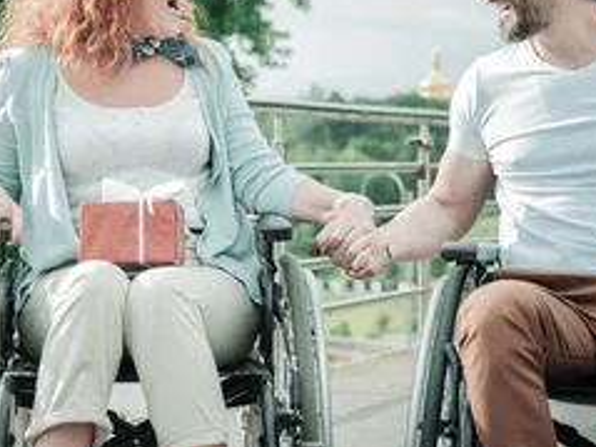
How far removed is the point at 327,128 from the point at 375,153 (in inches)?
72.7

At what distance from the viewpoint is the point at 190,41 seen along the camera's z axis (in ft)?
10.8

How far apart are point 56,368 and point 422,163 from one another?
16.1ft

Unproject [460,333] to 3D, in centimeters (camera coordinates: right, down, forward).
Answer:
(25, 17, 271)

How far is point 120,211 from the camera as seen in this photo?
292cm

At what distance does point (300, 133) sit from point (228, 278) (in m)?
3.68

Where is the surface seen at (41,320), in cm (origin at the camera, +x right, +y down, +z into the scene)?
(-44, 17, 286)

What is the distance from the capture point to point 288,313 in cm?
305

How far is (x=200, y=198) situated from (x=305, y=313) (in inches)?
13.8

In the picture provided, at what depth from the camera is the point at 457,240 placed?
3.08 metres

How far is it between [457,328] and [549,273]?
222 millimetres

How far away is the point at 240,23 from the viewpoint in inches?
577

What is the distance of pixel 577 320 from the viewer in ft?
9.11

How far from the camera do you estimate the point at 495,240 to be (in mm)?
3094

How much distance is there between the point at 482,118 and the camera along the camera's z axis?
3116 millimetres

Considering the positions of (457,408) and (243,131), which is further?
(243,131)

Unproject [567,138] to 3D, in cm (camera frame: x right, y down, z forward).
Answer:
(46, -15, 297)

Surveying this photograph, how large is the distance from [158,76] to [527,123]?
2.27ft

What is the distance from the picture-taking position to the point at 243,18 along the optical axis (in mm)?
14669

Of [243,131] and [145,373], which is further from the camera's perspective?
[243,131]
